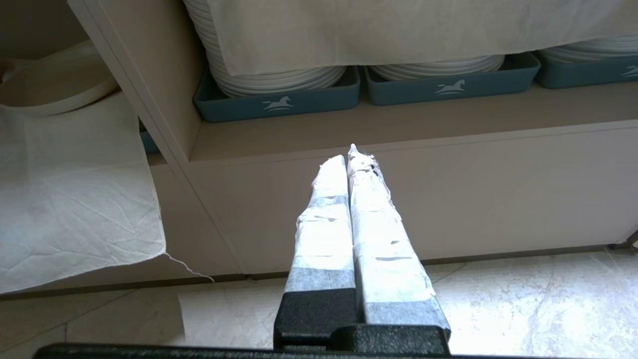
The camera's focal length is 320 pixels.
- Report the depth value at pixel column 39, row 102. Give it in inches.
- Roughly 18.9 inches from the viewpoint.
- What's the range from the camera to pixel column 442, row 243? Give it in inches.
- About 26.2 inches from the camera.
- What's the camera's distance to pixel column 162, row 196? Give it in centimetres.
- Close to 51.1 centimetres.
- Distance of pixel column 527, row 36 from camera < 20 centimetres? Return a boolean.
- false
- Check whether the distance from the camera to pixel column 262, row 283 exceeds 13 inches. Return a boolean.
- true
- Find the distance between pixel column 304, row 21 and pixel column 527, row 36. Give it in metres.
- Around 0.309 metres.
